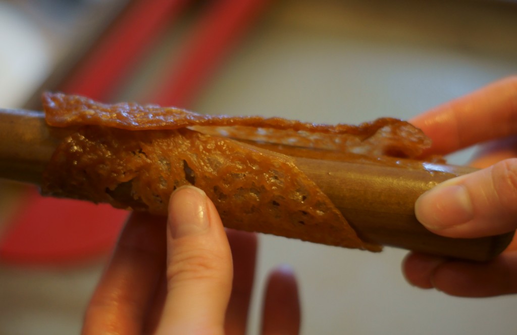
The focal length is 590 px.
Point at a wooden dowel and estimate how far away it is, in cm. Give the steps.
Location: (395, 205)
Edges: (298, 163), (501, 251)
Apparent size = sqrt((501 - 298)^2 + (251 - 163)^2) = 221 px
Real size ≈ 6.2 cm
Distance from the camera = focal length * real size / apparent size = 590 * 6.2 / 221 = 16.6 cm
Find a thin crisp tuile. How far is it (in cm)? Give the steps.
Location: (212, 164)
Edges: (57, 149), (417, 155)
Apparent size = sqrt((417 - 57)^2 + (155 - 149)^2) = 360 px
Real size ≈ 10.4 cm
Distance from the camera = focal length * real size / apparent size = 590 * 10.4 / 360 = 17.0 cm
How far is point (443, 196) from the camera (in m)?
0.157
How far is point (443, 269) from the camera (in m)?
0.203
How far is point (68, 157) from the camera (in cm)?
16.8
